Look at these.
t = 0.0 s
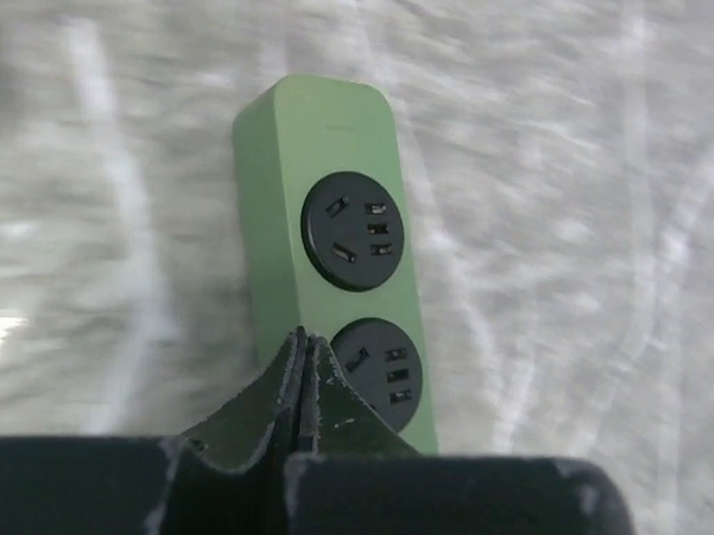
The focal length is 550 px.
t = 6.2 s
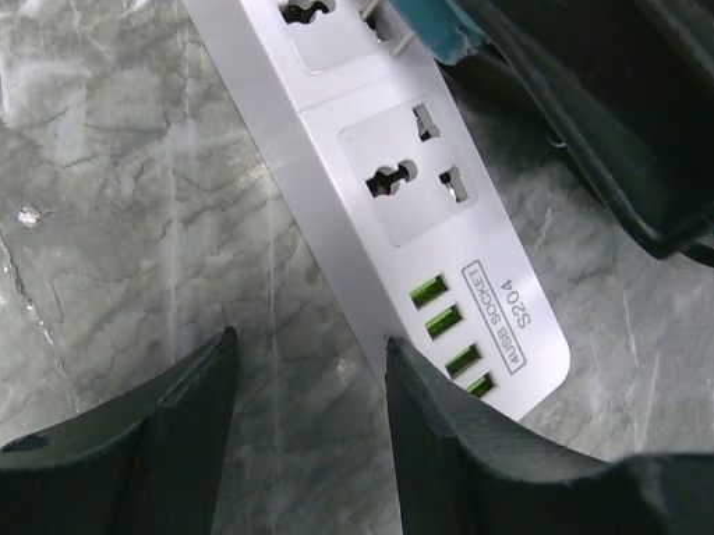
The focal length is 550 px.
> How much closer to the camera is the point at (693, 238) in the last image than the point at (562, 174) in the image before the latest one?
16.9cm.
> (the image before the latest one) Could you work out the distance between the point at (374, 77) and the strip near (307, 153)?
6.9cm.
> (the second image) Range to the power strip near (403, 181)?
15.1cm.
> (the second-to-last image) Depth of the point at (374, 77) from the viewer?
21.5cm.
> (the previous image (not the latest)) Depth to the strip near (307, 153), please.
16.3cm.
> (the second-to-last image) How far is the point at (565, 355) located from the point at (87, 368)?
19.3cm.
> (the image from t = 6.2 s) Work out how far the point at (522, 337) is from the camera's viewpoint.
16.2cm.
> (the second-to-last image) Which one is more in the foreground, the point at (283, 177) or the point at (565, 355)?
The point at (283, 177).
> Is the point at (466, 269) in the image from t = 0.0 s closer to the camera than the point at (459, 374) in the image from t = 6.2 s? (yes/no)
No.
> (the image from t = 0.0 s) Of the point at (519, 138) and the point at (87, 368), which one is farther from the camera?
The point at (519, 138).
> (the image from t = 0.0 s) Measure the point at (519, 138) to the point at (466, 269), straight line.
6.9cm.
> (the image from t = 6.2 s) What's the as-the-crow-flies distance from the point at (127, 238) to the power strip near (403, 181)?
7.6cm.
